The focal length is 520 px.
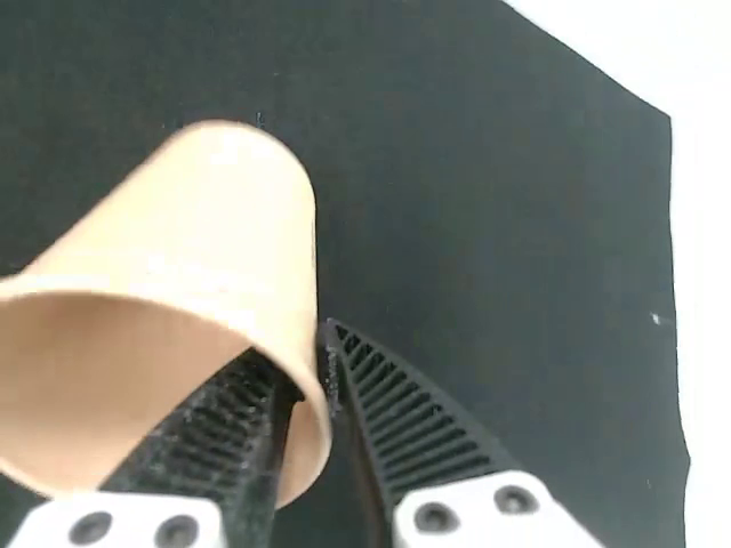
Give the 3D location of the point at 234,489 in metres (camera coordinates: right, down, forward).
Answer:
(-0.020, 0.036, 0.085)

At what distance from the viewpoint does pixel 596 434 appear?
31.4 cm

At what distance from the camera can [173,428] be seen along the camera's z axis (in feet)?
0.308

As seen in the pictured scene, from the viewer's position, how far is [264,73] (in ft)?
0.771

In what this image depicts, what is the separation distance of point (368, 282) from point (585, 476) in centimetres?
18.1

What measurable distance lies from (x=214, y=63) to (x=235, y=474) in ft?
0.616

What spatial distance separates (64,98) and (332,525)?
0.673ft

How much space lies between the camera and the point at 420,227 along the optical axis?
268 mm

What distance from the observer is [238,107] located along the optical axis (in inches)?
8.93

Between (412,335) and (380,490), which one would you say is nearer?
(380,490)

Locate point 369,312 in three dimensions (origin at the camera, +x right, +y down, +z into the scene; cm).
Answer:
(0.5, 2.2, 24.6)

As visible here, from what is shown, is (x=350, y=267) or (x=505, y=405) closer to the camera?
(x=350, y=267)

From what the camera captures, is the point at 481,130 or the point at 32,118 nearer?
the point at 32,118

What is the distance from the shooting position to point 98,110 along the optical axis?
0.199 meters

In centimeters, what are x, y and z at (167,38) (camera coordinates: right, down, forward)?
(-7.9, -9.4, 21.6)

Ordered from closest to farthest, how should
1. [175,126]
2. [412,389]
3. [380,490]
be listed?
[380,490]
[412,389]
[175,126]

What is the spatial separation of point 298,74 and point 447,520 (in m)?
0.213

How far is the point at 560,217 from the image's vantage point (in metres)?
0.319

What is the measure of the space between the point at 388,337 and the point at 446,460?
159 millimetres

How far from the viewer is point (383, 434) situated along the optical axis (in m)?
0.096

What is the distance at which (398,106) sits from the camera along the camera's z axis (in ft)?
0.886

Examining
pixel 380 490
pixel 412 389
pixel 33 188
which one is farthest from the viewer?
pixel 33 188
